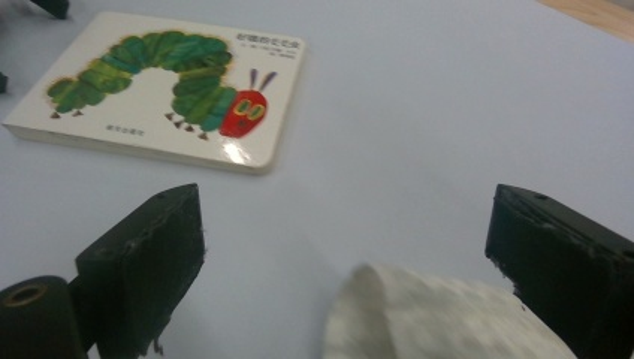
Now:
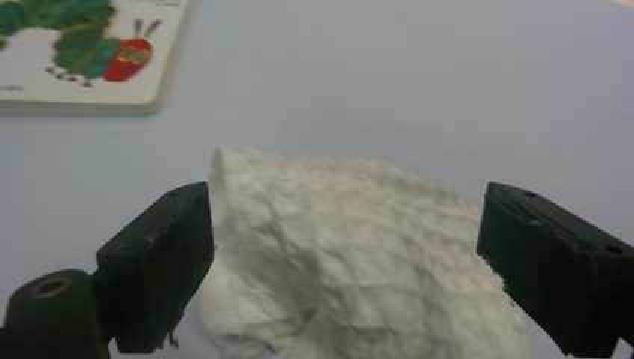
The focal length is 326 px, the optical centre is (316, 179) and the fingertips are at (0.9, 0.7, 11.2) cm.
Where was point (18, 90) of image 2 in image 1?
[139, 135]
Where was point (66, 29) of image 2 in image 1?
[185, 72]
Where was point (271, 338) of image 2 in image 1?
out of view
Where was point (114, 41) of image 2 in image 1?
[230, 90]
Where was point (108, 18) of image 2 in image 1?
[225, 64]
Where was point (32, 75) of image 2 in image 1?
[152, 120]
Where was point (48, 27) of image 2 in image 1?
[168, 68]
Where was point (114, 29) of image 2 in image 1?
[230, 77]
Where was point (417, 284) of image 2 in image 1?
out of view
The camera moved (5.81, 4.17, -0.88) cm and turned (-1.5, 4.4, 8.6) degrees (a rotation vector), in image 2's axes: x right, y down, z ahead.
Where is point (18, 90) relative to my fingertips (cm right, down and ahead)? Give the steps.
Match in image 1: (139, 135)
Lens distortion: small
Corrected for the turn = (139, 135) rotated by (1.5, -4.4, -8.6) degrees = (99, 154)
Shift in x = 99 - 18 = 81 px
Pixels from centre = 99 - 316 = -217 px
Depth = (focal length · move right - pixels from centre · move ahead) / shift = (326 · 5.81 - (-217) · (-0.88)) / 81 = (1894.06 - 190.96) / 81 = 1703.1 / 81 = 21.0 cm
Right of the camera = (x - centre x) · depth / focal length = (18 - 316) · 21.0 / 326 = -19.2 cm
Down from the camera = (y - centre y) · depth / focal length = (90 - 179) · 21.0 / 326 = -5.7 cm
Offset = (right, down, depth) - fingertips = (-19.2, -5.7, 21.0) - (0.9, 0.7, 11.2) = (-20.1, -6.4, 9.8) cm
Between the fingers? no
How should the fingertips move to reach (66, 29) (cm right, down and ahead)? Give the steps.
Match in image 1: (185, 72)
Lens distortion: small
Corrected for the turn = (185, 72) rotated by (1.5, -4.4, -8.6) degrees = (138, 82)
Shift in x = 138 - 66 = 72 px
Pixels from centre = 138 - 316 = -178 px
Depth = (focal length · move right - pixels from centre · move ahead) / shift = (326 · 5.81 - (-178) · (-0.88)) / 72 = (1894.06 - 156.64) / 72 = 1737.42 / 72 = 24.1 cm
Right of the camera ≈ -18.7 cm
Down from the camera ≈ -11.2 cm
Offset = (right, down, depth) - fingertips = (-18.7, -11.2, 24.1) - (0.9, 0.7, 11.2) = (-19.6, -11.9, 12.9) cm
Between the fingers? no
